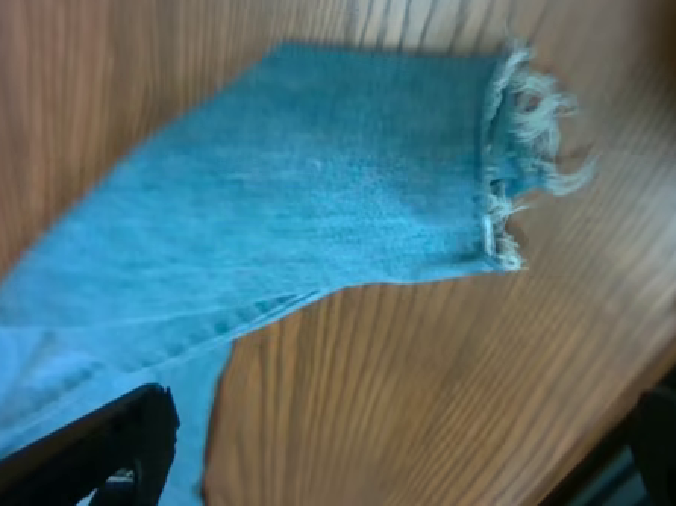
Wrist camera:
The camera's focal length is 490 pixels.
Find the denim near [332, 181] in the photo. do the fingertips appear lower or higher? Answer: The fingertips are lower in the photo.
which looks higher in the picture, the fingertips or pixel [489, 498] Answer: In the picture, the fingertips appear higher than pixel [489, 498].
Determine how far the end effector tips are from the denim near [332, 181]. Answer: My estimate: 6 in.
